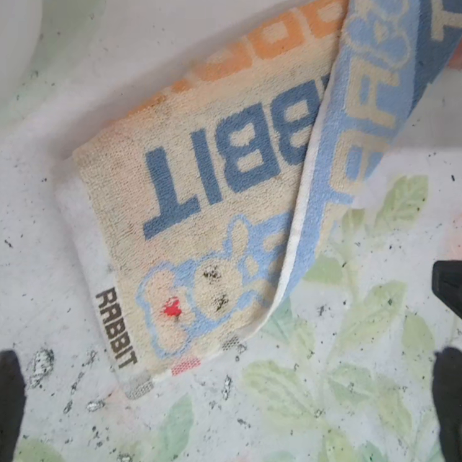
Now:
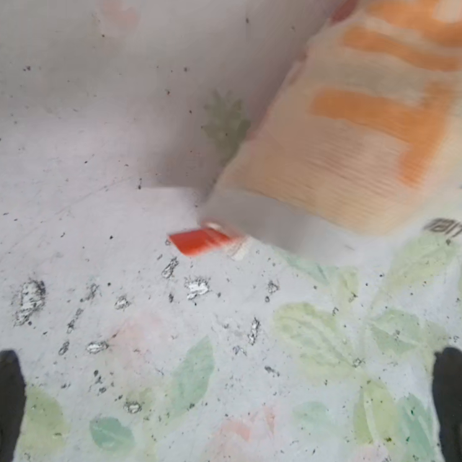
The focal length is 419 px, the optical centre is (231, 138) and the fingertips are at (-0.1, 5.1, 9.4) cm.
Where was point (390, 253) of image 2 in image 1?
[340, 314]
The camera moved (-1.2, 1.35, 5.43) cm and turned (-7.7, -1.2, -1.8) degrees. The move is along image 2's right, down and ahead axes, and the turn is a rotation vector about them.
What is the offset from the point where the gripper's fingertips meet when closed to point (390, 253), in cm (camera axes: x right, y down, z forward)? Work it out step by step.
Match in image 1: (340, 314)
Lens distortion: small
Corrected for the turn = (340, 314) rotated by (7.7, 1.2, 1.8) degrees = (340, 255)
Disparity in x = 340 - 390 = -50 px
Pixels from centre = 340 - 231 = 109 px
Depth = (focal length × move right - pixels from centre × move ahead) / disparity = (419 × (-1.2) - 109 × 5.43) / (-50) = (-502.8 - 591.87) / (-50) = -1094.67 / (-50) = 21.9 cm
Right of the camera ≈ 8.4 cm
Down from the camera ≈ 5.7 cm
Offset = (right, down, depth) - fingertips = (8.4, 5.7, 21.9) - (-0.1, 5.1, 9.4) = (8.5, 0.6, 12.5) cm
Between the fingers? no
